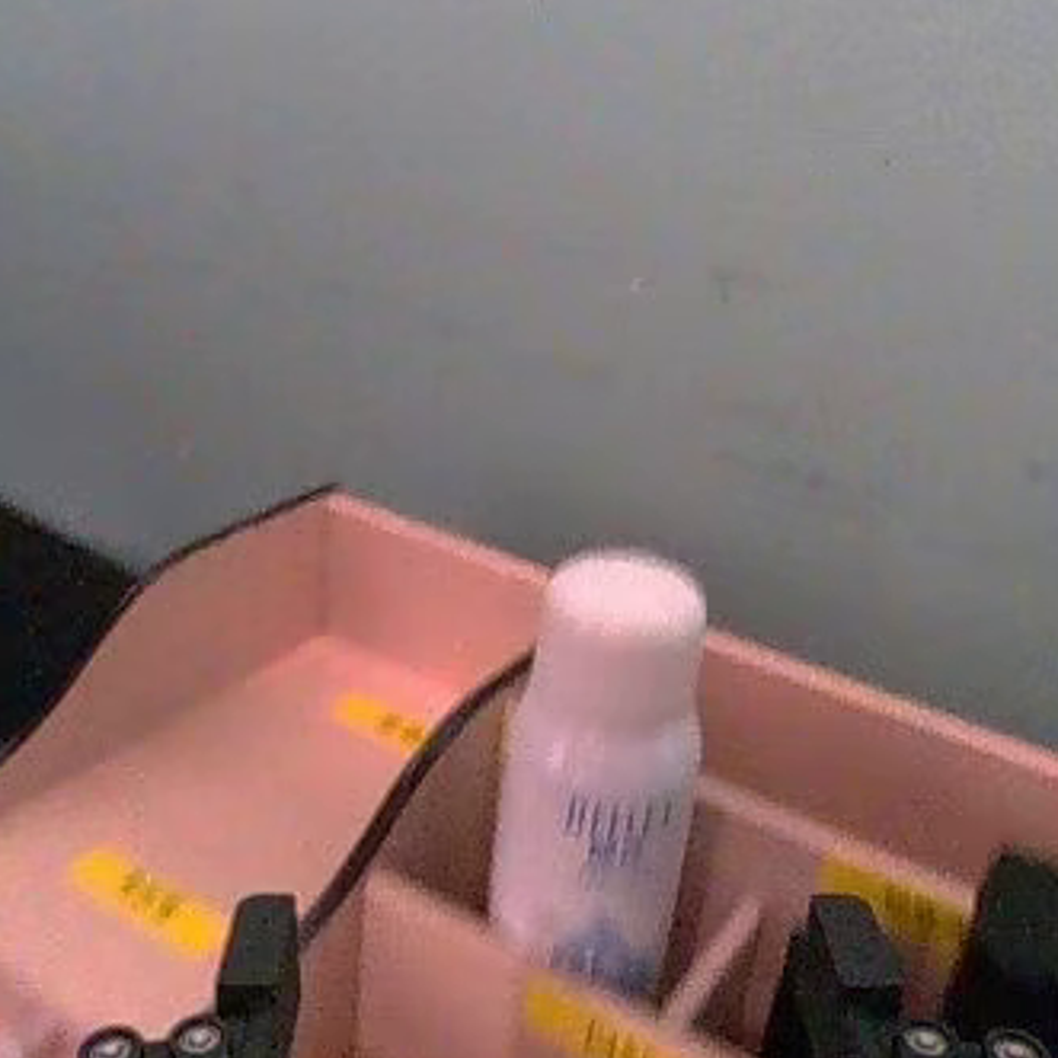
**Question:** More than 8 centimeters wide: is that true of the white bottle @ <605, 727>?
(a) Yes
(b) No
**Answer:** b

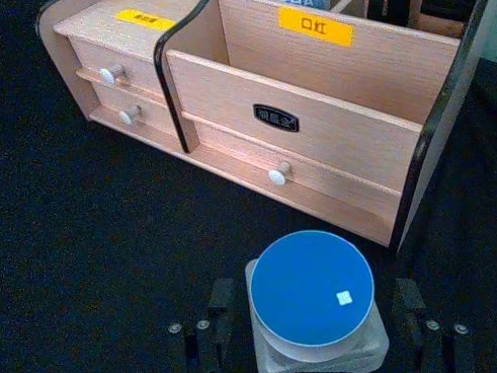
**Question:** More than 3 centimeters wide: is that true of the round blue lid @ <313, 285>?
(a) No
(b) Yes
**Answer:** b

